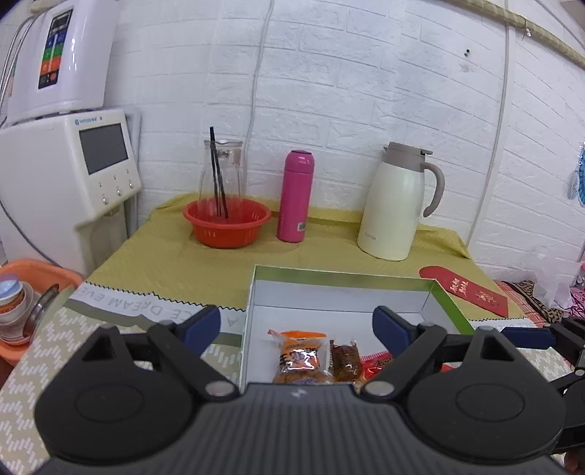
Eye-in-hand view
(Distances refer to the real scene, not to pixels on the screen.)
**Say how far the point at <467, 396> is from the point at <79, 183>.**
Roughly 59.0 cm

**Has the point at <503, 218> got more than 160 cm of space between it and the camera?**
Nope

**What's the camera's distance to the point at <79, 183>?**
Roughly 38.3 cm

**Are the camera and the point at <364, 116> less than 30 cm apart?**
Nope

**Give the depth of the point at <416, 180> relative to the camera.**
Roughly 54.0 cm

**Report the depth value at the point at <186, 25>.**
Roughly 45.9 cm

